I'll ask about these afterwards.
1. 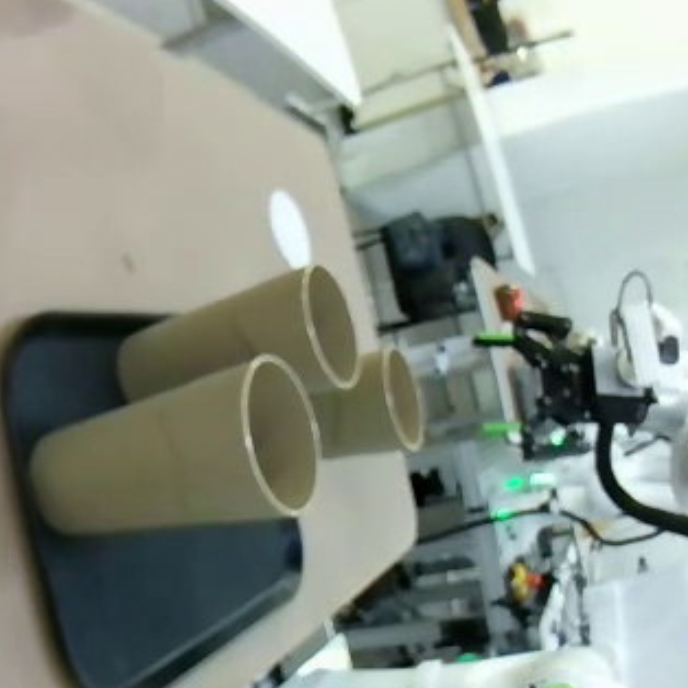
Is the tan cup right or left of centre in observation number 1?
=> Left
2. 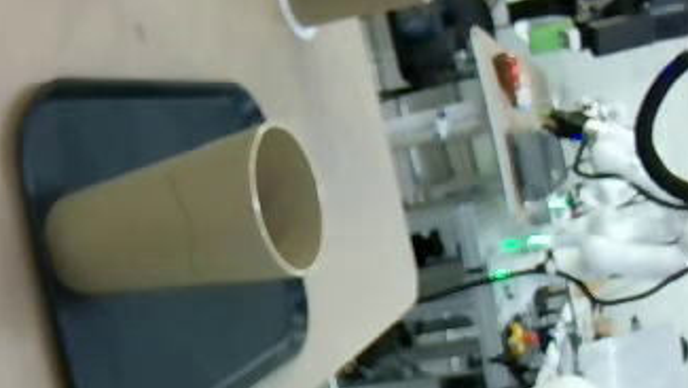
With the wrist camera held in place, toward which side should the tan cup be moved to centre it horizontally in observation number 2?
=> Right
